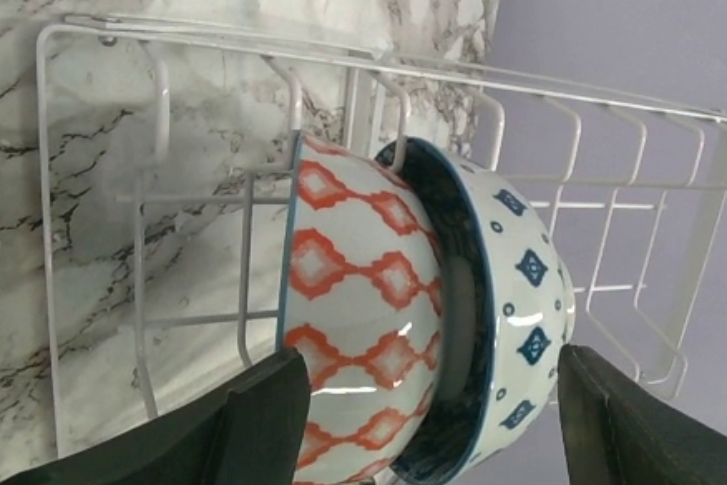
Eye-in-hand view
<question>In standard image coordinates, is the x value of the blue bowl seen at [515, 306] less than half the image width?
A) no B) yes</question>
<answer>A</answer>
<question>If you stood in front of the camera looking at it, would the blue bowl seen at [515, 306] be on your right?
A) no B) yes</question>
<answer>A</answer>
